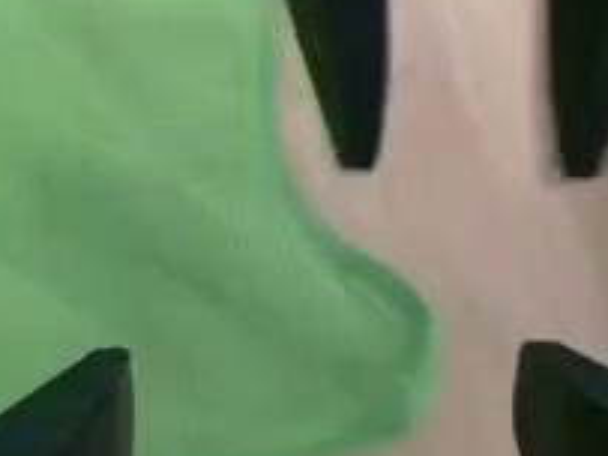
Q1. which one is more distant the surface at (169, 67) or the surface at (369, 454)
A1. The surface at (169, 67).

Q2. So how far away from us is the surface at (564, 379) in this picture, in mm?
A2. ~97 millimeters.

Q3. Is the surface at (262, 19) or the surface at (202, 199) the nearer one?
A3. The surface at (202, 199).

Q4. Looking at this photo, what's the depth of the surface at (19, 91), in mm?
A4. ~246 millimeters.

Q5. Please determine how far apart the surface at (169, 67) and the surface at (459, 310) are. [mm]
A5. ~102 millimeters.

